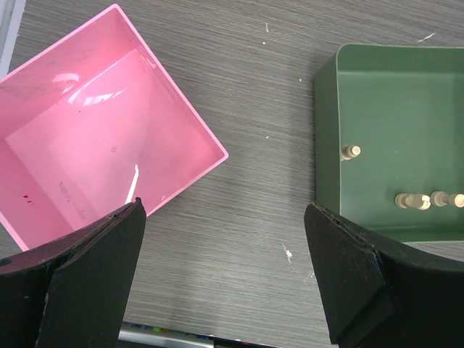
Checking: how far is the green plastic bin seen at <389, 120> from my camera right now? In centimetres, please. approx. 31.4 centimeters
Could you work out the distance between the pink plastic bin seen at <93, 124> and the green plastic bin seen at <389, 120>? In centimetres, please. approx. 31.5 centimeters
